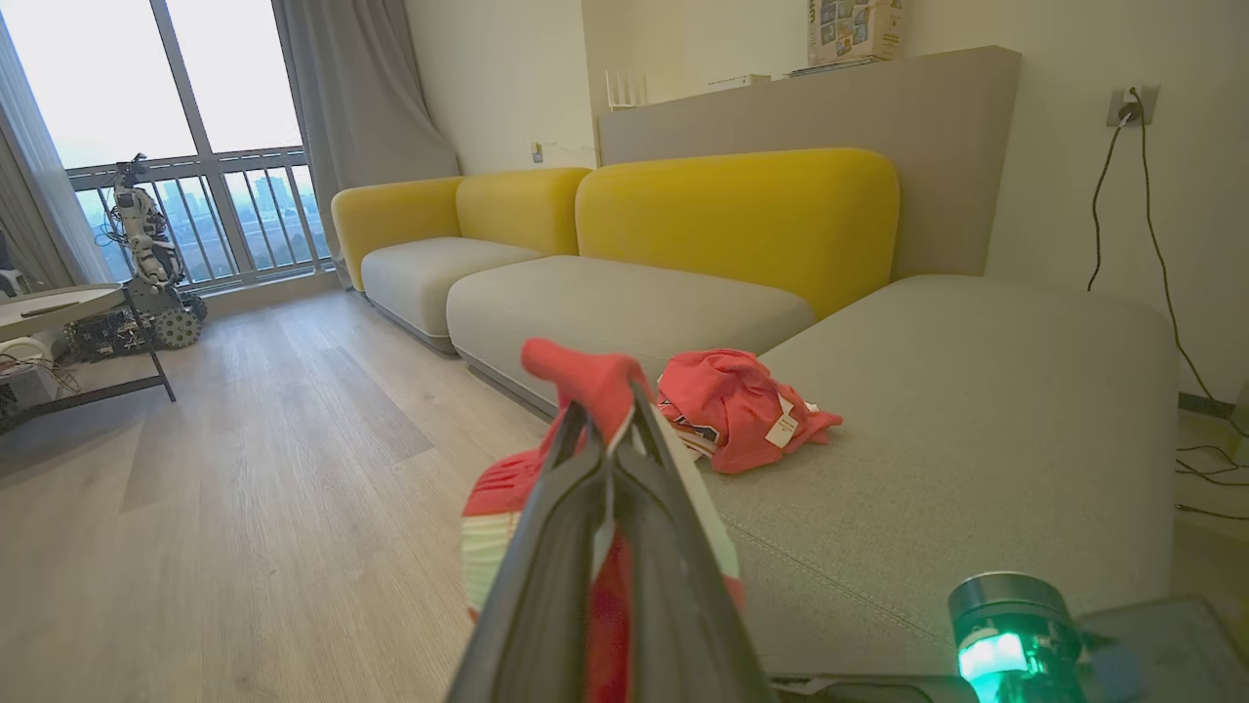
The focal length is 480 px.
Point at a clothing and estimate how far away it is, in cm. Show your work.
Position in the image: (739, 416)
Opposite edges: (709, 456), (769, 372)
Size in the image = √((769 - 709)² + (456 - 372)²) = 103 px
Physical size ≈ 11.8 cm
Depth = focal length · physical size / size in the image = 480 · 11.8 / 103 = 55.0 cm
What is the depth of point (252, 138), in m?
2.95
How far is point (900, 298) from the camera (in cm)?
103.0
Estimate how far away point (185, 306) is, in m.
2.49
